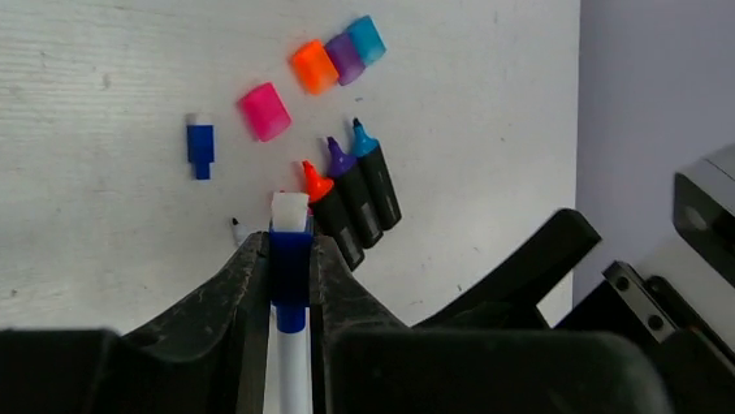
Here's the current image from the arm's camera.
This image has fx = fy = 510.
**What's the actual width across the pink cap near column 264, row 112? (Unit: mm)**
around 27 millimetres

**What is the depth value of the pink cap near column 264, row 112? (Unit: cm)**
around 33.0 centimetres

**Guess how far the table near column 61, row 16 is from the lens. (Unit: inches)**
around 10.2 inches

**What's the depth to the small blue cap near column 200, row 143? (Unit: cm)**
around 30.4 centimetres

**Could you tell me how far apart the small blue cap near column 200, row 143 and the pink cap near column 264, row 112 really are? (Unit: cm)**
around 4.9 centimetres

